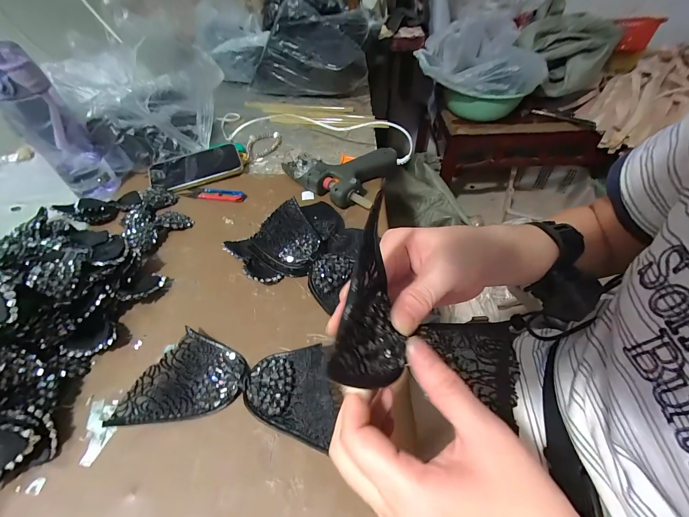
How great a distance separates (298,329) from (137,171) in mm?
457

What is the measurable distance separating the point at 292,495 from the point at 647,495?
0.268 meters

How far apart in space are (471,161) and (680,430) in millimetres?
1221

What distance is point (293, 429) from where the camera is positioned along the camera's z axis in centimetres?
28.0

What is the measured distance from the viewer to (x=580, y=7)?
108.3 centimetres

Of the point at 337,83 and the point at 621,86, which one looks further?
the point at 621,86

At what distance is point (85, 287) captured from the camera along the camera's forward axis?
33.7 cm

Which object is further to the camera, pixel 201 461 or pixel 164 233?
pixel 164 233

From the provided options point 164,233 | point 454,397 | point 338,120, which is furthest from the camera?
point 338,120

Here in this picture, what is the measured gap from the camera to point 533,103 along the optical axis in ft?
3.811

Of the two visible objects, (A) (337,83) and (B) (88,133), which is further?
(A) (337,83)

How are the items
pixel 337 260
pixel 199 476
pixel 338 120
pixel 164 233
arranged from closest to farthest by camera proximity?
pixel 199 476 → pixel 337 260 → pixel 164 233 → pixel 338 120

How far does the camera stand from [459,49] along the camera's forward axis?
0.919 metres

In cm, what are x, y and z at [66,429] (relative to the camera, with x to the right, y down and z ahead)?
(-26.5, 16.4, 29.0)

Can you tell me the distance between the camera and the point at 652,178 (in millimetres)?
256

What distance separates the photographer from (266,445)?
27.9 cm

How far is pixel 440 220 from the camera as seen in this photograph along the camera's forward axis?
1.079m

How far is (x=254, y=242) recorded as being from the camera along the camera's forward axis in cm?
39.6

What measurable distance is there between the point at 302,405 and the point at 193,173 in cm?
52.3

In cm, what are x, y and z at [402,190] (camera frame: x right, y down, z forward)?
(23.1, -27.0, 121.2)

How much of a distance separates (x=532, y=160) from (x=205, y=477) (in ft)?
4.843

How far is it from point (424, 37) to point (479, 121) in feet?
1.129

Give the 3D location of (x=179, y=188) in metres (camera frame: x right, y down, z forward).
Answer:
(-0.284, -0.120, 0.524)
